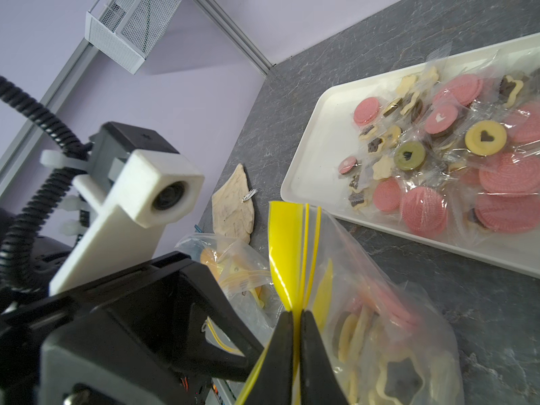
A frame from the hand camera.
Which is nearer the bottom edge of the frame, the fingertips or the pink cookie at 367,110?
The fingertips
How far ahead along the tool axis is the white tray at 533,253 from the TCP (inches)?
3.2 in
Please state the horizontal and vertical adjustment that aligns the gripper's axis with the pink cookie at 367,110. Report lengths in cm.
11.5 cm right, 4.1 cm up
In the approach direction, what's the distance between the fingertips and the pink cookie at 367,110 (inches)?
12.6 in
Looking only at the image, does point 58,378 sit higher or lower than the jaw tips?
Lower
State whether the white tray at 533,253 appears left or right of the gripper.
Right
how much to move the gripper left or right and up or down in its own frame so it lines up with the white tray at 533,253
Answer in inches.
7.5 in right, 1.2 in down
